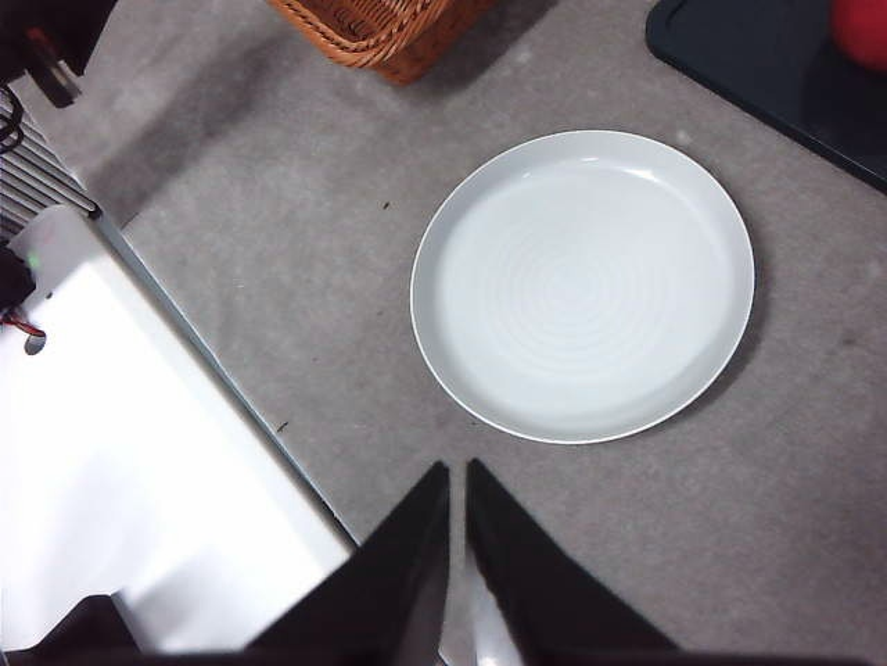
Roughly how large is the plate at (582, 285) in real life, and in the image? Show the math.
Physical size ~ 18.5 cm
Edges: (410, 287), (754, 287)
Size in pixels = 754 - 410 = 344 px
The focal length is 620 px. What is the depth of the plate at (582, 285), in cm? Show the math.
Distance from the camera = focal length * physical size / size in pixels = 620 * 18.5 / 344 = 33.3 cm
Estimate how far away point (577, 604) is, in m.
0.074
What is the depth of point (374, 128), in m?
0.440
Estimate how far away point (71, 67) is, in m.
0.411
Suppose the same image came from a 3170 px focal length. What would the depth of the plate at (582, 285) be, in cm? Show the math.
Distance from the camera = focal length * physical size / size in pixels = 3170 * 18.5 / 344 = 170.5 cm
